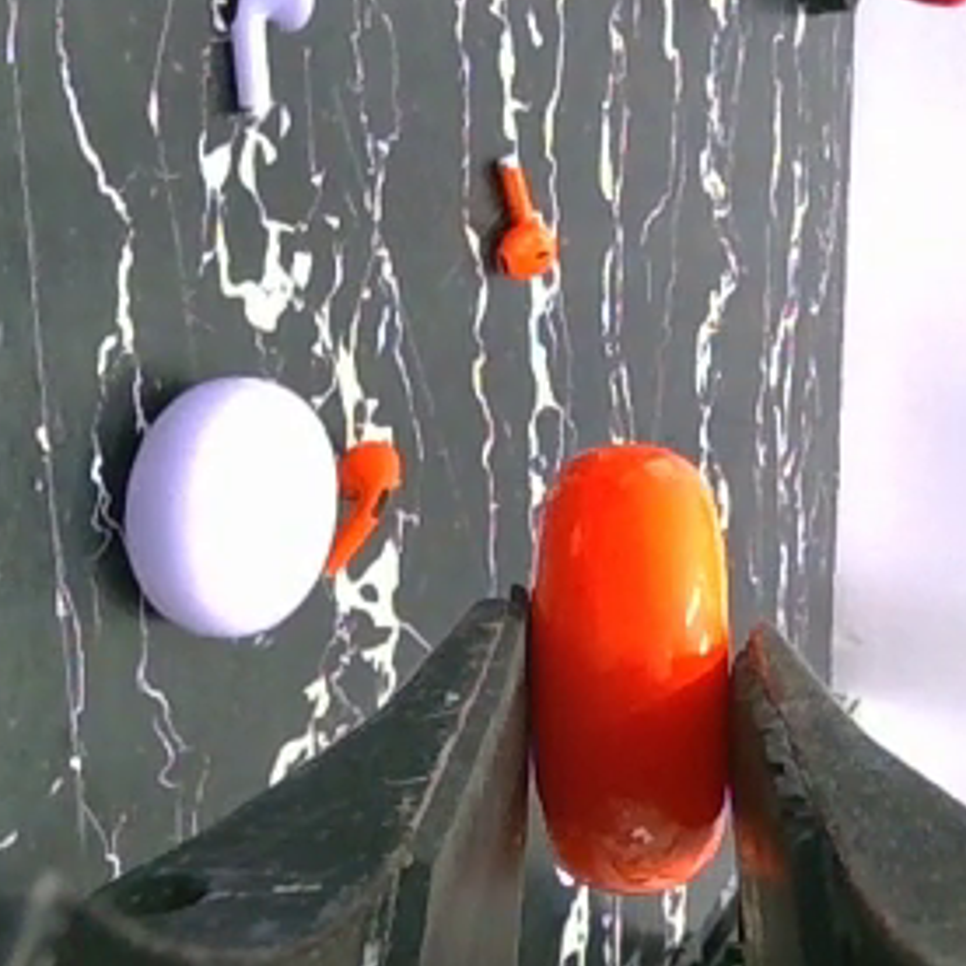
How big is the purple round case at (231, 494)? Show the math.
True size ≈ 4.8 cm
Edge pixels: (231, 376), (231, 638)
Size in the image = 638 - 376 = 262 px
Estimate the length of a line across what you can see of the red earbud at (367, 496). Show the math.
True size ≈ 2.6 cm
Edge pixels: (359, 555), (375, 440)
Size in the image = √((375 - 359)² + (555 - 440)²) = 116 px
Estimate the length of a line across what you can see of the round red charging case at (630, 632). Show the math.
True size ≈ 4.6 cm
Edge pixels: (630, 446), (630, 894)
Size in the image = 894 - 446 = 448 px
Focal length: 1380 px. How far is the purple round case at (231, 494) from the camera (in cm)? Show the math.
Depth = focal length × true size / size in the image = 1380 × 4.8 / 262 = 25.3 cm
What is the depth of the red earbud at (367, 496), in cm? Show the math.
Depth = focal length × true size / size in the image = 1380 × 2.6 / 116 = 30.9 cm
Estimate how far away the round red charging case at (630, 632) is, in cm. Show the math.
Depth = focal length × true size / size in the image = 1380 × 4.6 / 448 = 14.2 cm
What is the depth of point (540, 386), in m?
0.411
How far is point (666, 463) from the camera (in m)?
0.146
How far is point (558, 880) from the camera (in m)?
0.459
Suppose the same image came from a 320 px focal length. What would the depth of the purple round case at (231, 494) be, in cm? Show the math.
Depth = focal length × true size / size in the image = 320 × 4.8 / 262 = 5.9 cm
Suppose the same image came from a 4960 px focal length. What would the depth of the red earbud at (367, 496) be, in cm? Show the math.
Depth = focal length × true size / size in the image = 4960 × 2.6 / 116 = 111.2 cm
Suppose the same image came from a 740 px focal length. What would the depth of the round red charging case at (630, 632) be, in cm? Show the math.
Depth = focal length × true size / size in the image = 740 × 4.6 / 448 = 7.6 cm
